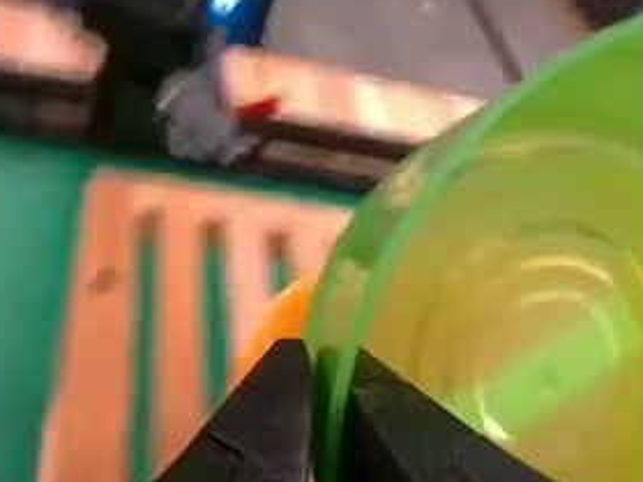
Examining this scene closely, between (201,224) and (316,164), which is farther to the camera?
(316,164)

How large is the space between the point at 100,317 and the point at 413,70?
7.619 ft

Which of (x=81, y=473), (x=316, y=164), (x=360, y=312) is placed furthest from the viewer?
(x=316, y=164)

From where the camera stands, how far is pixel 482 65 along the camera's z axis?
104.66 inches

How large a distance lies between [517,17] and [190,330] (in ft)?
10.073

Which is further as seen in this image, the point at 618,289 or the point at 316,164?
the point at 316,164

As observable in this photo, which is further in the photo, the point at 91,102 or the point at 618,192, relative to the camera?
the point at 91,102

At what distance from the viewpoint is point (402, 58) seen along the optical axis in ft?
8.209

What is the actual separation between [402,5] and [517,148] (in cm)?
279.1

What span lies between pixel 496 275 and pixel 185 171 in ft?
1.423

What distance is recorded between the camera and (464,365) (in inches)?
5.82

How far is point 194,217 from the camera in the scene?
28.1 cm

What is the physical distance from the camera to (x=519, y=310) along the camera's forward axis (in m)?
0.151

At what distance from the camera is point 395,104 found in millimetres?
712

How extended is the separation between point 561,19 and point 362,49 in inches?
45.98

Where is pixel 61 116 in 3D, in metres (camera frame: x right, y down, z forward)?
(-0.182, -0.087, 0.512)

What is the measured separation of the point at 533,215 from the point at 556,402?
39 mm

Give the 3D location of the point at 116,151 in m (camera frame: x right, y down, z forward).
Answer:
(-0.150, -0.066, 0.541)

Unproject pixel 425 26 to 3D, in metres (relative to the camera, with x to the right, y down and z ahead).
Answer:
(0.363, -0.763, 2.731)

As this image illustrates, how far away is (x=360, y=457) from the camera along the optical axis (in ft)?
0.274

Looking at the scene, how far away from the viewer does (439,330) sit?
14.5 cm

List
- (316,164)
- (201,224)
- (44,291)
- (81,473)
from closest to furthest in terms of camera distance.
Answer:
1. (81,473)
2. (201,224)
3. (44,291)
4. (316,164)

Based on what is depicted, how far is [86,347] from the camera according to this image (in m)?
0.235
